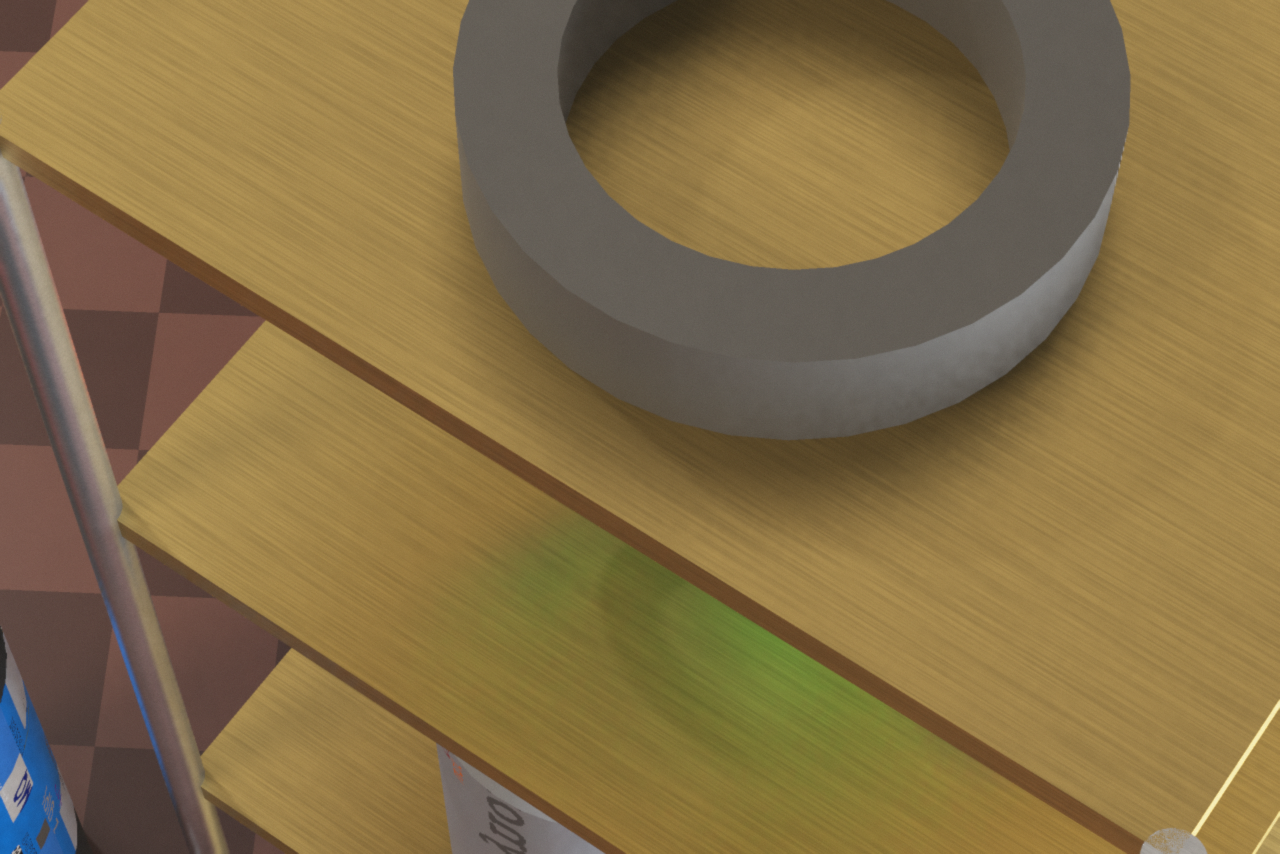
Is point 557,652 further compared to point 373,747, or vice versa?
point 373,747

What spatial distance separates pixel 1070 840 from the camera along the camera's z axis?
612mm

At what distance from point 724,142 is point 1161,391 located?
8.5 centimetres

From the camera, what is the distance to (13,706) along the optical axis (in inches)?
31.09

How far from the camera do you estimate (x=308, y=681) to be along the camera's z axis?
78.4cm

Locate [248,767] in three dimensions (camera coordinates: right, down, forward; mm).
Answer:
(-97, 84, 772)

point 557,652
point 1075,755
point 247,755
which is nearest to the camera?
point 1075,755

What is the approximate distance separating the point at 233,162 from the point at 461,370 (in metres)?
0.057

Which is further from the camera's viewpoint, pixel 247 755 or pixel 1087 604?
pixel 247 755

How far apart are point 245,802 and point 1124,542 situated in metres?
0.336

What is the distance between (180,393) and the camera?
0.996m

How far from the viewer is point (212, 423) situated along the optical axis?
2.167 ft

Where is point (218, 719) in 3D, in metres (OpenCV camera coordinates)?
(-0.127, 0.088, 0.939)

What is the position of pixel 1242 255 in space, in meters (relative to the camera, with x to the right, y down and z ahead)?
(0.100, -0.028, 0.515)

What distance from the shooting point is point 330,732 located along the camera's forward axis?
0.776m

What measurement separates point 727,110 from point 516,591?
146mm

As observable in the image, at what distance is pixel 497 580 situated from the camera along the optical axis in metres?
0.642

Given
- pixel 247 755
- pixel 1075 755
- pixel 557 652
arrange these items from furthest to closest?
pixel 247 755, pixel 557 652, pixel 1075 755

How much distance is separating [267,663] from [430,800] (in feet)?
0.630

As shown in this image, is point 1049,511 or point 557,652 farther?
point 557,652

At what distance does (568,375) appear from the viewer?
504 mm

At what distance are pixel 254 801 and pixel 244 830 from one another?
0.157 m

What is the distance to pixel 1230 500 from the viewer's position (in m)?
0.492
